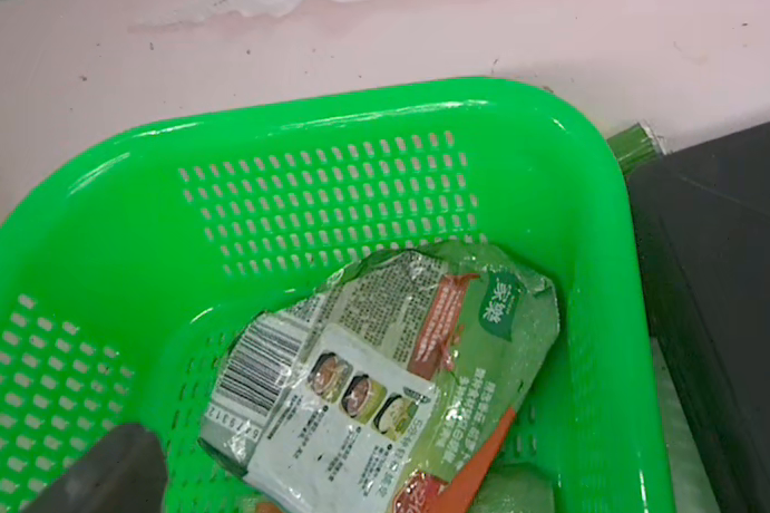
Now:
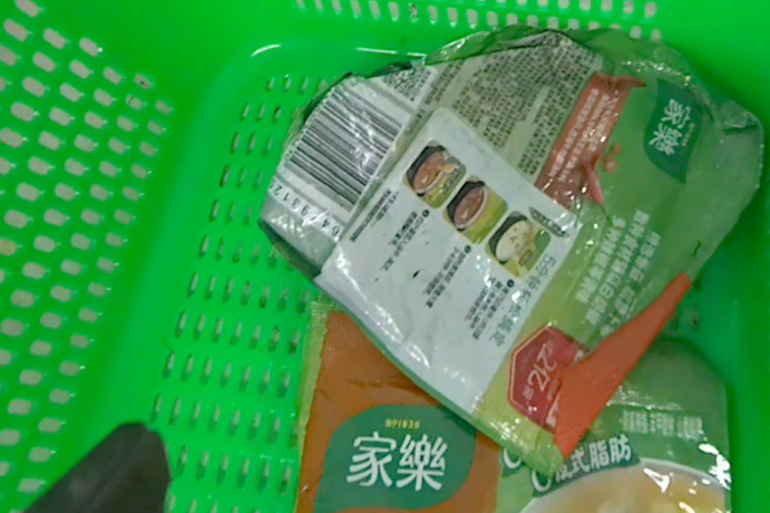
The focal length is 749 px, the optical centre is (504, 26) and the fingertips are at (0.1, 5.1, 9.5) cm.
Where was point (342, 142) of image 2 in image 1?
[258, 364]
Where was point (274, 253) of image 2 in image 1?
[213, 469]
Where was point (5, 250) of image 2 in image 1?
[7, 489]
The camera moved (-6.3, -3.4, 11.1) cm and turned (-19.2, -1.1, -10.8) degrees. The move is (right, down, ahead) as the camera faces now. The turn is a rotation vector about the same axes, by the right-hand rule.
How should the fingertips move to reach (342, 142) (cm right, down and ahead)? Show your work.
In image 1: (258, 364)
Lens distortion: small, but non-square pixels can throw off triangulation
Estimated depth ≈ 24.3 cm
Right of the camera ≈ -5.3 cm
Down from the camera ≈ 3.5 cm
From the fingertips = (right, down, depth) - fingertips = (-5.3, 3.5, 24.3) - (0.1, 5.1, 9.5) = (-5.4, -1.6, 14.8) cm
Would the fingertips close on that exact spot? no
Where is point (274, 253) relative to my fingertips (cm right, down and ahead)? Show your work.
In image 1: (213, 469)
Lens distortion: small, but non-square pixels can throw off triangulation
Estimated depth ≈ 25.3 cm
Right of the camera ≈ -7.8 cm
Down from the camera ≈ 7.2 cm
From the fingertips = (right, down, depth) - fingertips = (-7.8, 7.2, 25.3) - (0.1, 5.1, 9.5) = (-7.9, 2.1, 15.8) cm
Would the fingertips close on that exact spot? no
